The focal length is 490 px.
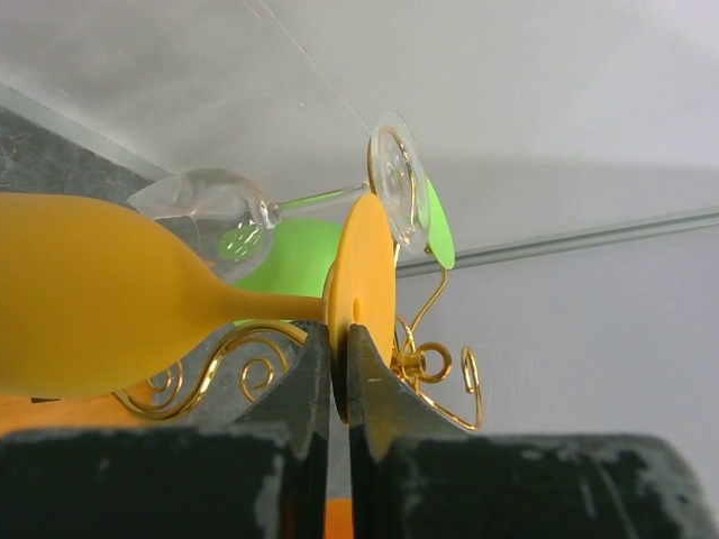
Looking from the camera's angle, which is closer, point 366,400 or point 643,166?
point 366,400

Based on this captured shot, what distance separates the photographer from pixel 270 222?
0.894ft

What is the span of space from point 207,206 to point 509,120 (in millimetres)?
402

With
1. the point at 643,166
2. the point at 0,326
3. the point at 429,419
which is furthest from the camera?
the point at 643,166

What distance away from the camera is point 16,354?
0.403 ft

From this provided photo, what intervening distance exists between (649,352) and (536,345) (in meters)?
0.18

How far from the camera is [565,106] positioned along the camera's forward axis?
20.63 inches

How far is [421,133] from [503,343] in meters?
0.52

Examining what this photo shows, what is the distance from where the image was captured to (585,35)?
0.42 m

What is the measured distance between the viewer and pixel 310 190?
2.212 feet

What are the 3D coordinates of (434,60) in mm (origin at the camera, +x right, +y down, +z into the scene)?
(68, -190, 441)

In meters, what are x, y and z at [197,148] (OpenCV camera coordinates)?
(-0.186, -0.138, 0.551)

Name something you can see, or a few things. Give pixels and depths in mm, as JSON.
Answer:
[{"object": "bowl", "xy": [58, 294], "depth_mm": 122}]

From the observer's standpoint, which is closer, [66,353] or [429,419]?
[429,419]

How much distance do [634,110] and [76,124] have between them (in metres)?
0.59

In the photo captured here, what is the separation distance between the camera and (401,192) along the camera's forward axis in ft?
0.79

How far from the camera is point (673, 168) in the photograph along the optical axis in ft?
2.23

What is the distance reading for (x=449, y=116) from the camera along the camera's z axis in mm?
527
